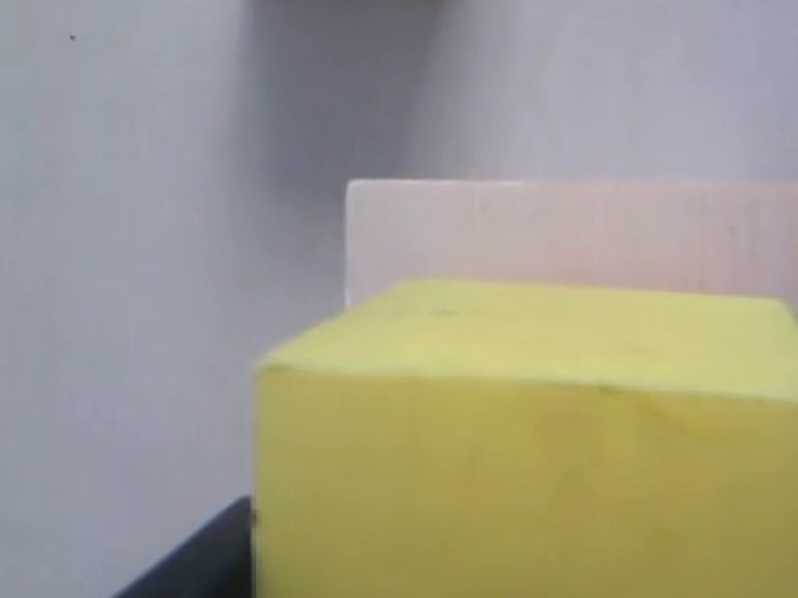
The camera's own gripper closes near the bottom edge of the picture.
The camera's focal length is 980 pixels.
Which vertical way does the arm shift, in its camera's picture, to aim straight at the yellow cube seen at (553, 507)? up
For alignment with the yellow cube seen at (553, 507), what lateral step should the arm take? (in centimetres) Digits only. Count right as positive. -0.1
